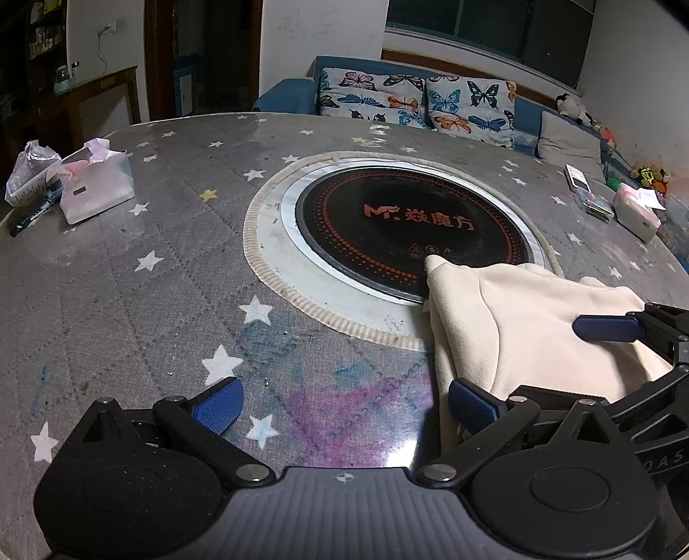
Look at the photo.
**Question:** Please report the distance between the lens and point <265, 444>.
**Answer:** 13.7 centimetres

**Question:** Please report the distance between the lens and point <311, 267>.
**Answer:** 23.0 centimetres

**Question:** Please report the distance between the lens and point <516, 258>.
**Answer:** 27.3 centimetres

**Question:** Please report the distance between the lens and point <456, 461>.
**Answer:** 6.2 centimetres

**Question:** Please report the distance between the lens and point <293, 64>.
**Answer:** 159.8 centimetres

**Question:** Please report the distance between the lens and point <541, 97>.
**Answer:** 178.6 centimetres

